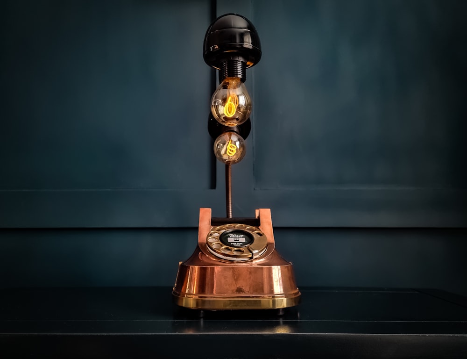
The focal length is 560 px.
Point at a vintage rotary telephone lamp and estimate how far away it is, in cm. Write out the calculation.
Position in the image: (230, 240)
Edges: (230, 13), (235, 308)
Size in the image = √((235 - 230)² + (308 - 13)²) = 295 px
Real size ≈ 36.1 cm
Depth = focal length × real size / size in the image = 560 × 36.1 / 295 = 68.5 cm
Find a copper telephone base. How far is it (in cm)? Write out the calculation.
Position in the image: (236, 268)
Edges: (179, 268), (293, 269)
Size in the image = √((293 - 179)² + (269 - 268)²) = 114 px
Real size ≈ 13.1 cm
Depth = focal length × real size / size in the image = 560 × 13.1 / 114 = 64.4 cm
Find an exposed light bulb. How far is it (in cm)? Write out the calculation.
Position in the image: (231, 102)
Edges: (230, 126), (232, 77)
Size in the image = √((232 - 230)² + (126 - 77)²) = 49 px
Real size ≈ 6.2 cm
Depth = focal length × real size / size in the image = 560 × 6.2 / 49 = 70.9 cm
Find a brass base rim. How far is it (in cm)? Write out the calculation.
Position in the image: (235, 302)
Edges: (174, 302), (299, 302)
Size in the image = 299 - 174 = 125 px
Real size ≈ 13.9 cm
Depth = focal length × real size / size in the image = 560 × 13.9 / 125 = 62.3 cm
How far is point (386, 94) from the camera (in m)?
0.94
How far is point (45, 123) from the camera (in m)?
0.94
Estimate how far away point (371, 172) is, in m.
0.93
